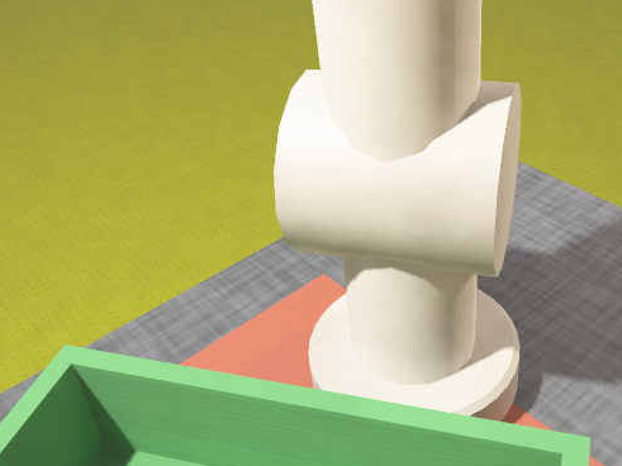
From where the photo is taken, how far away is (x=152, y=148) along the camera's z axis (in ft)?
7.550

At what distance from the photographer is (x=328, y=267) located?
621 mm

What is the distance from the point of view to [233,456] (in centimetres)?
46.3

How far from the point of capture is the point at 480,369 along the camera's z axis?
0.469 metres

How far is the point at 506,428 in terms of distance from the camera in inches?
15.11

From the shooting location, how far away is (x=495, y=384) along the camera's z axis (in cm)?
45.8

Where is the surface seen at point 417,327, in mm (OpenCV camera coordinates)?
(61, 54, 437)

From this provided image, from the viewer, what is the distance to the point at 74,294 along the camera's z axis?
5.911 feet

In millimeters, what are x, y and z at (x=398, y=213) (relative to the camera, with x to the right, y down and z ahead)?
(43, -10, 376)

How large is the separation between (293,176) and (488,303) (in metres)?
0.196

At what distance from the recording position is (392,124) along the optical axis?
0.358 m

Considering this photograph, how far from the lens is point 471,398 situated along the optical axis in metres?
0.452

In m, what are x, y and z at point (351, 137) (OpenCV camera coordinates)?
(0.020, -0.047, 0.373)
